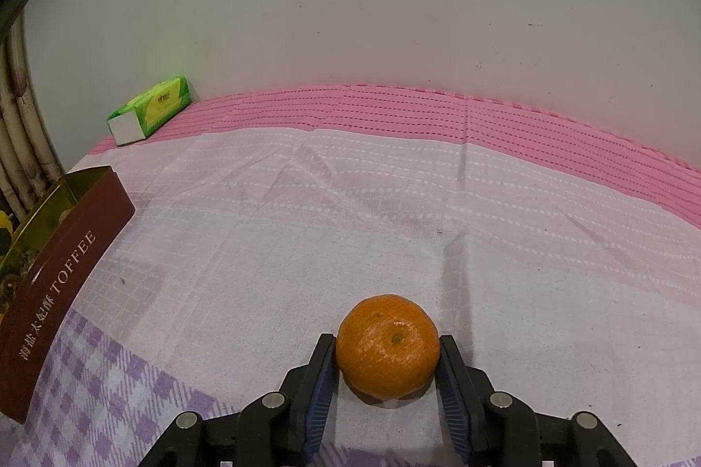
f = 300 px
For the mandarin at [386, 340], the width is 3.6 centimetres.
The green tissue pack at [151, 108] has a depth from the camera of 30.1 centimetres.
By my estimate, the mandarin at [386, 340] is 9.7 centimetres from the camera.
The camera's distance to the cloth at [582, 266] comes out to 15.3 centimetres.
